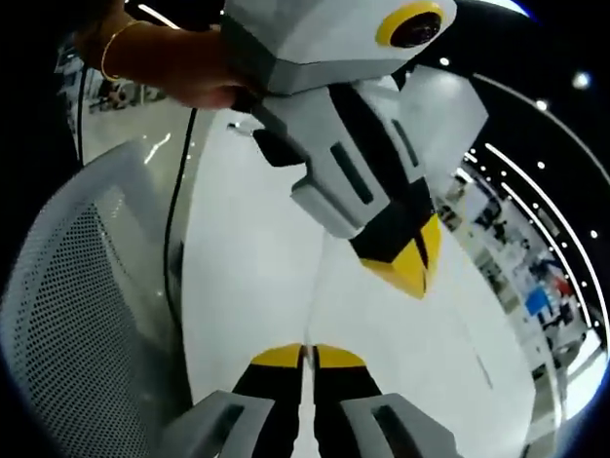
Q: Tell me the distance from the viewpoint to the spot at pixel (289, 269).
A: About 31.2 centimeters
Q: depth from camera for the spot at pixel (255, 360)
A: About 7.8 centimeters
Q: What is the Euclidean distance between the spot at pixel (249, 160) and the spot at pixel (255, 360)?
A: About 55.8 centimeters
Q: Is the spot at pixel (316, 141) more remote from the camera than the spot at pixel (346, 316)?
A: No
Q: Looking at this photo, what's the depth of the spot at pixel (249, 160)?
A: About 55.4 centimeters
